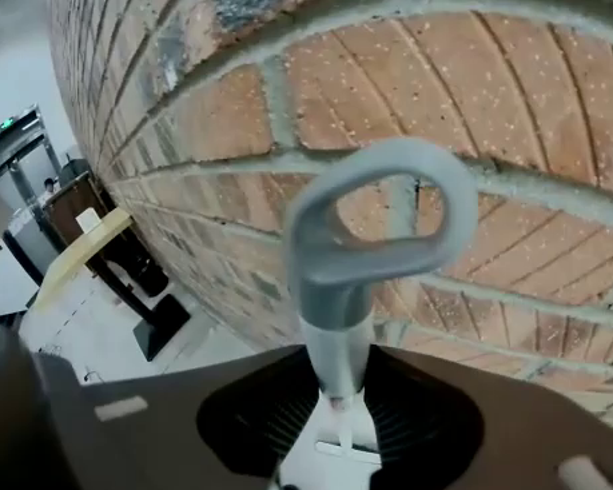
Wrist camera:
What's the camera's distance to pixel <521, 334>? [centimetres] Somewhere near 7.5 centimetres.
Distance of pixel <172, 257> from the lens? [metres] Close to 0.621 metres.
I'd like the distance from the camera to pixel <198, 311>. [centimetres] Estimated at 116.1 centimetres.
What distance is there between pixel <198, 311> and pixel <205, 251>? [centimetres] About 104.8 centimetres, straight-line.
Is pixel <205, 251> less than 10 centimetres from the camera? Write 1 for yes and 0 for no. 0
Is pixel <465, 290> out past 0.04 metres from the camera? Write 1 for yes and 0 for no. 1
